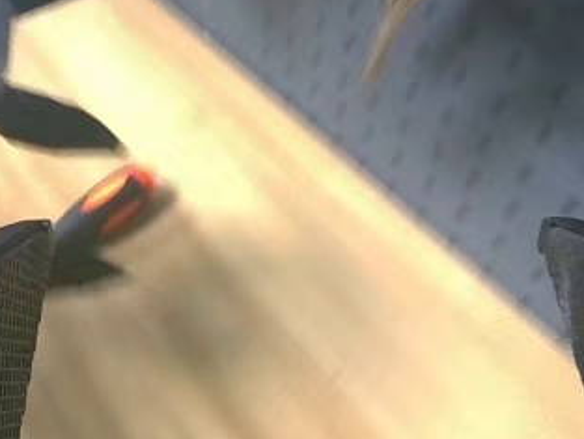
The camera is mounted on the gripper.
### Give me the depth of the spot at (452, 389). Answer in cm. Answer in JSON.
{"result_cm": 36.4}

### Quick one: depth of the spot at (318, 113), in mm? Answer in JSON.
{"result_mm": 462}

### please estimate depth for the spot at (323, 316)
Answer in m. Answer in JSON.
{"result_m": 0.387}

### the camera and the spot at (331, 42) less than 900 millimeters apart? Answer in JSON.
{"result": true}

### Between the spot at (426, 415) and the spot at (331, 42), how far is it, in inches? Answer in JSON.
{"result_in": 8.0}

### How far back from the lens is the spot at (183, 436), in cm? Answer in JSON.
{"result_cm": 34.5}

